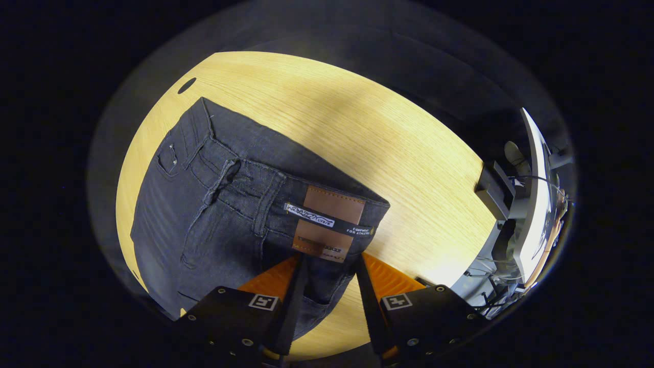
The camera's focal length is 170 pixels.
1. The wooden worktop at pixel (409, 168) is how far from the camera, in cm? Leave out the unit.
15.3
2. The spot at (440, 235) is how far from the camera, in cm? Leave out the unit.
13.9
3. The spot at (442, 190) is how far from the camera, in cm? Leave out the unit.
14.8
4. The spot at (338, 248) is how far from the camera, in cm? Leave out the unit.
11.7
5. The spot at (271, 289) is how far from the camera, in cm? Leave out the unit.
7.6
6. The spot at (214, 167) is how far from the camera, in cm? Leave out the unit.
14.5
